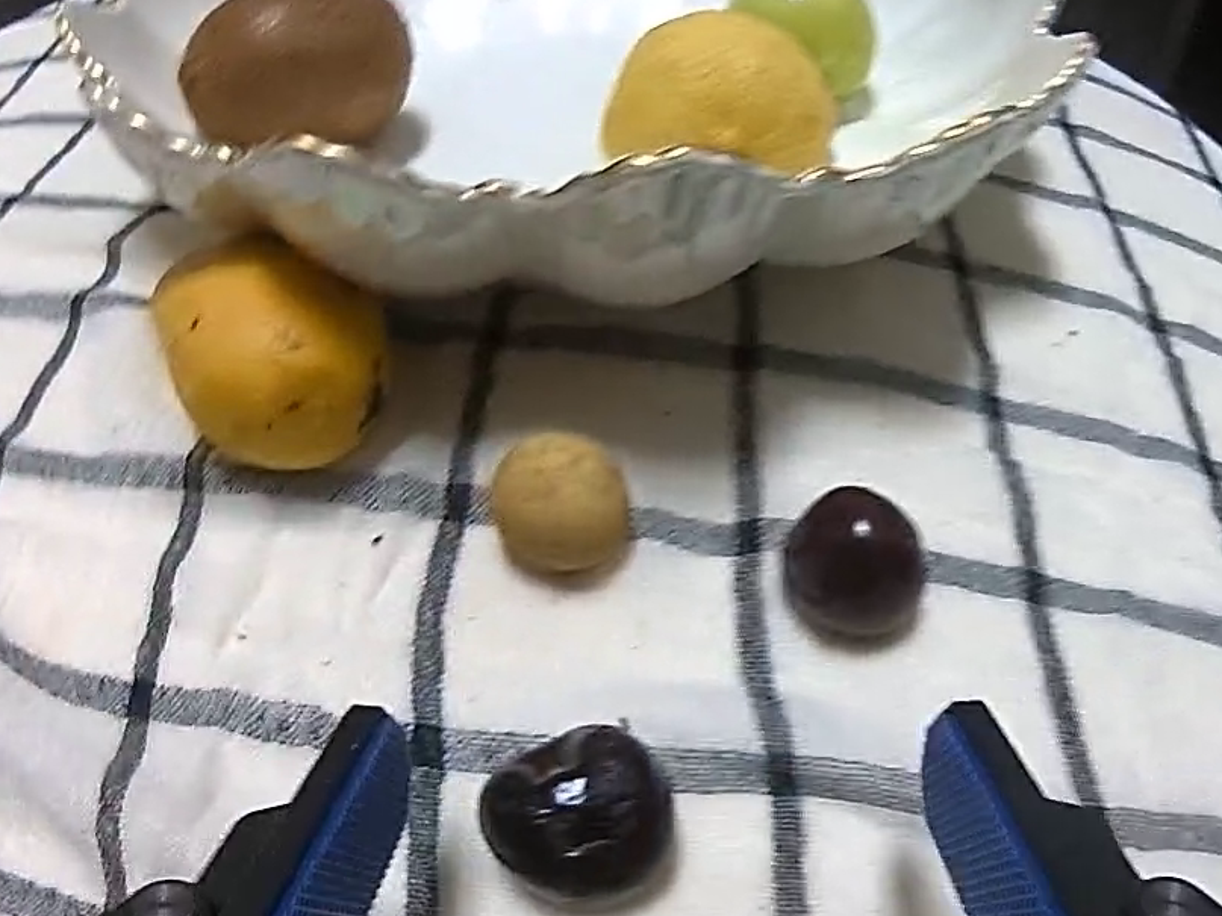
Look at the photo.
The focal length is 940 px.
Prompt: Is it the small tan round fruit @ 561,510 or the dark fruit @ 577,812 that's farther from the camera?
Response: the small tan round fruit

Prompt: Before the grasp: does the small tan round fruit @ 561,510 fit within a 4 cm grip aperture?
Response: yes

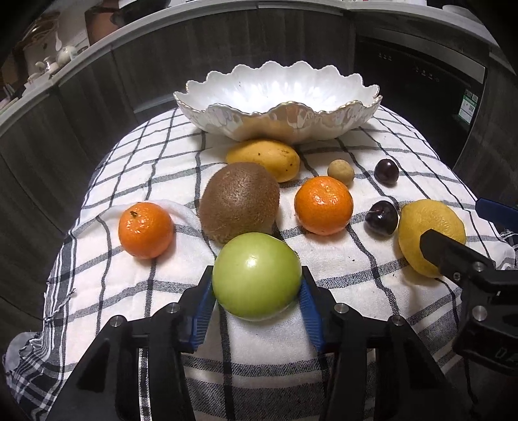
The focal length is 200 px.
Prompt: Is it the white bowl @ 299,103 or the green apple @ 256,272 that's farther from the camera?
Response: the white bowl

